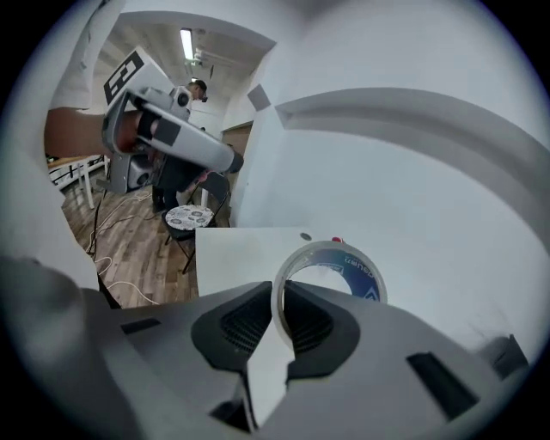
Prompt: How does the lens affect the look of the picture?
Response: Strong fisheye distortion with dark corners.

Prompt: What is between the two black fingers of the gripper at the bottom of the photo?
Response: The edge of a pale ring-shaped roll is between the black fingers.

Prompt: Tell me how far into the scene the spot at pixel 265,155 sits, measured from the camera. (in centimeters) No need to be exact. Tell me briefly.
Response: Around 108cm.

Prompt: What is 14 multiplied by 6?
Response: 14 multiplied by 6 is 84.

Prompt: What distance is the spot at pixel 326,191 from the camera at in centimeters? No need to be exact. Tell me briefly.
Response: 66cm or so.

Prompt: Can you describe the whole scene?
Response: A wide fisheye view looks past a gripper's black fingers at a ring-shaped roll in front of a white surface and wall. On the left, an arm is next to another grey hand-held device with a black-and-white marker. Behind it is a room with a wood-look floor, a chair, loose cables and a person in dark clothes.

